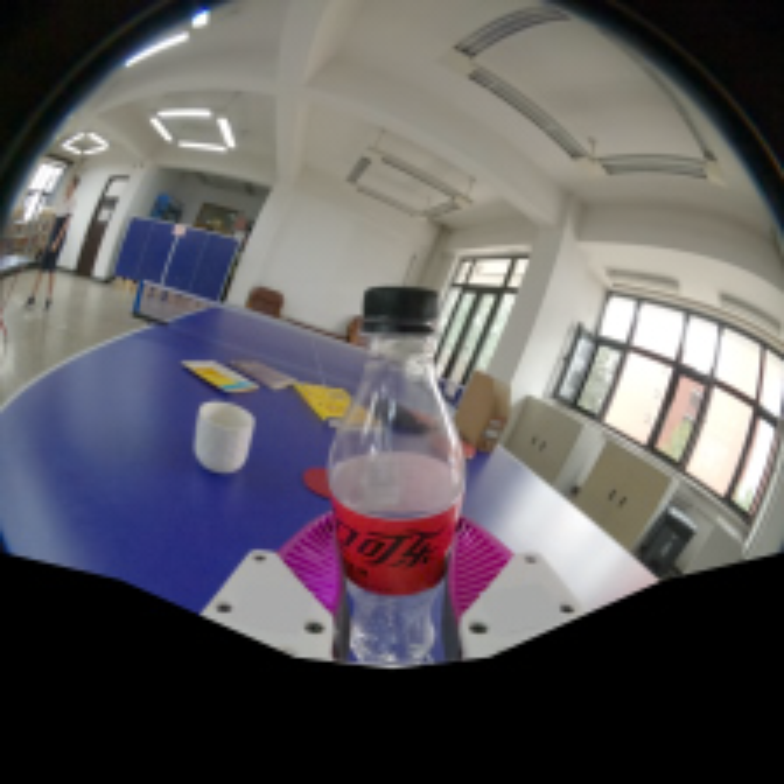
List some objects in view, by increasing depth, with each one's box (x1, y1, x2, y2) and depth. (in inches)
white cup: [196, 402, 256, 472], 15.0 in
red table tennis paddle: [301, 469, 329, 497], 20.5 in
yellow and blue booklet: [182, 360, 259, 392], 29.5 in
yellow paper: [294, 385, 350, 420], 35.7 in
cardboard box: [455, 371, 511, 452], 44.0 in
beige cabinet: [574, 441, 676, 550], 80.4 in
beige cabinet: [504, 396, 602, 494], 118.9 in
brown chair: [245, 287, 284, 318], 216.5 in

